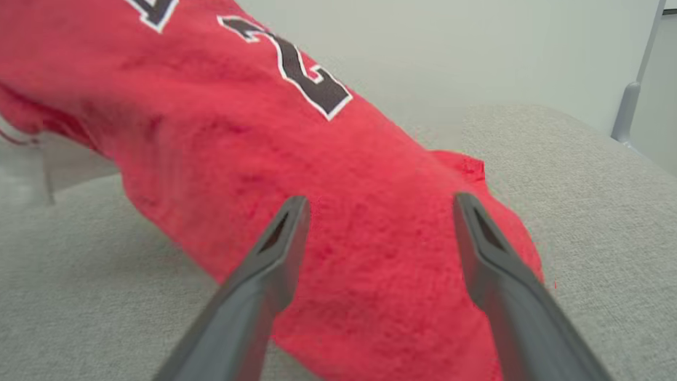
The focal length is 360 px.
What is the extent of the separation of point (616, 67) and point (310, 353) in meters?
1.011

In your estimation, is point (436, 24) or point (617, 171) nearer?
point (617, 171)

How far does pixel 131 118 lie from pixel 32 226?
0.861ft

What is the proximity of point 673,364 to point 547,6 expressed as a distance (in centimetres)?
77.1

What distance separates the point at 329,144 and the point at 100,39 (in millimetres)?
115

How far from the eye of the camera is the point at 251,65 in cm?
16.8

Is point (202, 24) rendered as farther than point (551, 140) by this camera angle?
No

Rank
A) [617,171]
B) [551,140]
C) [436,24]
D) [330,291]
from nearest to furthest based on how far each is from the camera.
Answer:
[330,291] → [617,171] → [551,140] → [436,24]

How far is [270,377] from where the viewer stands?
201mm

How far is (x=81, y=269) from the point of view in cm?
28.4

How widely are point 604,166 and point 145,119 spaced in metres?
0.387

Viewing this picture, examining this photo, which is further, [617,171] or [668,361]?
[617,171]

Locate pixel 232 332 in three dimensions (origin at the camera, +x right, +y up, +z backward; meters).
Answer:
(-0.019, -0.026, -0.068)

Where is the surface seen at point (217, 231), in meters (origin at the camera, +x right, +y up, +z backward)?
(-0.055, -0.019, -0.170)

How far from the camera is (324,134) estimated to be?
16.5cm

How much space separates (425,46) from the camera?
74.0 centimetres

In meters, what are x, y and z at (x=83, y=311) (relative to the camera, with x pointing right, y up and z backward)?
(-0.169, -0.081, -0.250)

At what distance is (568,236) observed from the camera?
0.841 feet

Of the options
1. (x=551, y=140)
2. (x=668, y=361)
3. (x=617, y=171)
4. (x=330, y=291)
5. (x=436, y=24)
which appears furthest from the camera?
(x=436, y=24)

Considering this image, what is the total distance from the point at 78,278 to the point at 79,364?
78 mm

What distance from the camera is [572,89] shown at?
0.823m

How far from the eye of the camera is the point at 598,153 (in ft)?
1.154

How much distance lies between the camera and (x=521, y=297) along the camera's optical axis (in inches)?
2.76
